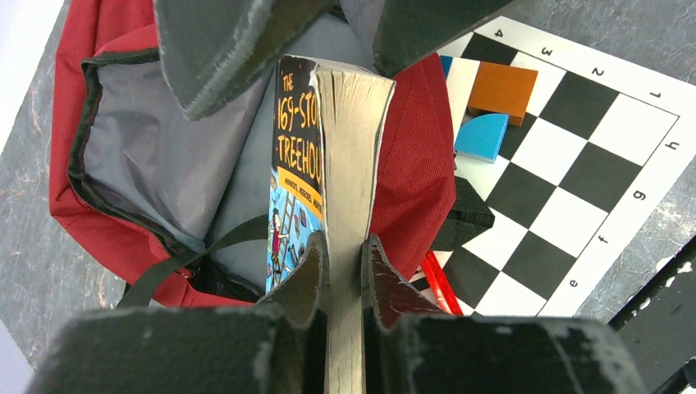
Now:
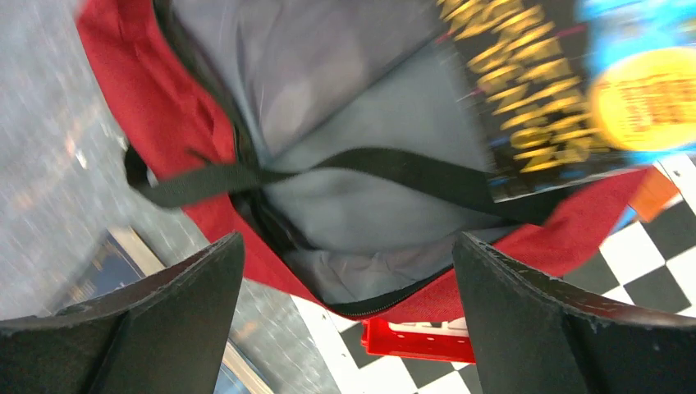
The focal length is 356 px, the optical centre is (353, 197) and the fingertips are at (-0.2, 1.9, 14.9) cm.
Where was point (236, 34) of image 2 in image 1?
[128, 169]
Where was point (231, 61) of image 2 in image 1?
[132, 188]
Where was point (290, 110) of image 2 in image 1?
[191, 199]
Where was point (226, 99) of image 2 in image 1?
[143, 218]
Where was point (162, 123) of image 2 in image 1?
[134, 254]
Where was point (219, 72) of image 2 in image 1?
[129, 201]
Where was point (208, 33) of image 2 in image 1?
[108, 179]
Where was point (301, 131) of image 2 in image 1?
[211, 209]
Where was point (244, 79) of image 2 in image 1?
[148, 195]
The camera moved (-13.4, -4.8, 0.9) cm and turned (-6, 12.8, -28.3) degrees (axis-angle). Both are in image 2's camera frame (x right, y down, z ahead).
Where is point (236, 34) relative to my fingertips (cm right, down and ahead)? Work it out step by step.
Same point in image 1: (128, 169)
Lens distortion: small
Corrected for the turn = (128, 169) rotated by (6, -12.8, 28.3) degrees = (52, -26)
Shift in x = 52 - 236 = -184 px
Pixels from centre = 52 - 353 = -301 px
Depth = (focal length · move right - pixels from centre · move ahead) / shift = (356 · (-13.4) - (-301) · 0.9) / (-184) = (-4770.4 - (-270.9)) / (-184) = -4499.5 / (-184) = 24.5 cm
Right of the camera ≈ -8.2 cm
Down from the camera ≈ -11.4 cm
Offset = (right, down, depth) - fingertips = (-8.2, -11.4, 24.5) - (-0.2, 1.9, 14.9) = (-8.0, -13.3, 9.6) cm
Is that point where the fingertips would close? no
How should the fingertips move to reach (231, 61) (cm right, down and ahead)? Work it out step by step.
Same point in image 1: (132, 188)
Lens distortion: small
Corrected for the turn = (132, 188) rotated by (6, -12.8, 28.3) degrees = (47, -2)
Shift in x = 47 - 231 = -184 px
Pixels from centre = 47 - 353 = -306 px
Depth = (focal length · move right - pixels from centre · move ahead) / shift = (356 · (-13.4) - (-306) · 0.9) / (-184) = (-4770.4 - (-275.4)) / (-184) = -4495 / (-184) = 24.4 cm
Right of the camera = (x - centre x) · depth / focal length = (231 - 353) · 24.4 / 356 = -8.4 cm
Down from the camera = (y - centre y) · depth / focal length = (61 - 197) · 24.4 / 356 = -9.3 cm
Offset = (right, down, depth) - fingertips = (-8.4, -9.3, 24.4) - (-0.2, 1.9, 14.9) = (-8.2, -11.2, 9.5) cm
Is that point where the fingertips would close? no
